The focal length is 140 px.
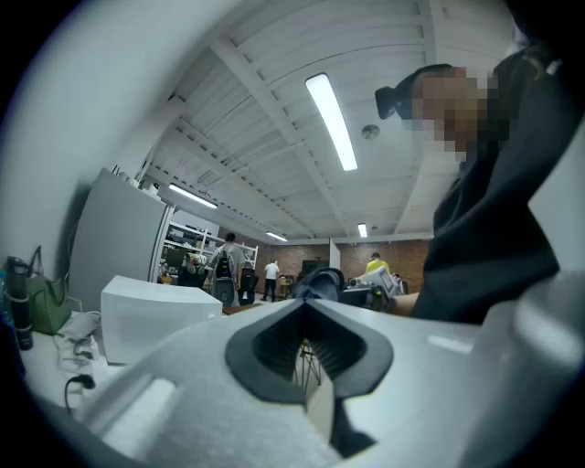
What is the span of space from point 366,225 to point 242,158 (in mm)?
2948

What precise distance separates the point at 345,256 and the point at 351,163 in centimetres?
344.6

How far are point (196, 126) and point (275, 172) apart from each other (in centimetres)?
134.8

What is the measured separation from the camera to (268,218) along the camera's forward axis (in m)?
3.35

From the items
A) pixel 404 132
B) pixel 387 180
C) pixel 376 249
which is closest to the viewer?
pixel 404 132

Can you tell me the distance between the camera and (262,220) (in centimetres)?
350.3

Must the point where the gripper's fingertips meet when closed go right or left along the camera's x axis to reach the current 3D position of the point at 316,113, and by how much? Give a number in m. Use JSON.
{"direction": "right", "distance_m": 0.215}

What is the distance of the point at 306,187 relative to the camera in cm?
231.0

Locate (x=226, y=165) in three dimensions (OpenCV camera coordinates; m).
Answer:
(-1.167, -1.103, 2.016)

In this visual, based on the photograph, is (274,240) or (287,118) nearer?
(287,118)

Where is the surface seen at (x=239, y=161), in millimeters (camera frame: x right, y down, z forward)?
(-882, -1107, 1924)

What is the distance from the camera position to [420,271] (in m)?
3.13

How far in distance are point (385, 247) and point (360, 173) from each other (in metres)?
2.92

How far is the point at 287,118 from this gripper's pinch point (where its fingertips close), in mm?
1837

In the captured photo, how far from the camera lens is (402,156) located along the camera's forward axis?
57.67 inches

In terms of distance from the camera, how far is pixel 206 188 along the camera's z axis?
8.261 feet

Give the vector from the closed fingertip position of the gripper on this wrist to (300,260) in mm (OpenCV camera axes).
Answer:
(112, 874, 4247)

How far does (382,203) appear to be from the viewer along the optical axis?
2357 mm

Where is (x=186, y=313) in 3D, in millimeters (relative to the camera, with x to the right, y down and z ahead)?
(-428, 320, 407)

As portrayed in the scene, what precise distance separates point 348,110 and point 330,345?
5.997 ft

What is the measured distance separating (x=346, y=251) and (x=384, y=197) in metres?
2.43

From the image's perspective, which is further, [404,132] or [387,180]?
[387,180]

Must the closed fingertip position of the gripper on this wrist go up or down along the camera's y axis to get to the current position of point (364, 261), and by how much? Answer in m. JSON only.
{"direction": "down", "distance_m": 0.886}

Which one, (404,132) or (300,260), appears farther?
(300,260)

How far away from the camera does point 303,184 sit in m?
2.25

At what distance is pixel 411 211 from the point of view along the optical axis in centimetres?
235.7

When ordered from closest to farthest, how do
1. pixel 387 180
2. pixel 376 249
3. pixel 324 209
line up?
pixel 387 180, pixel 324 209, pixel 376 249
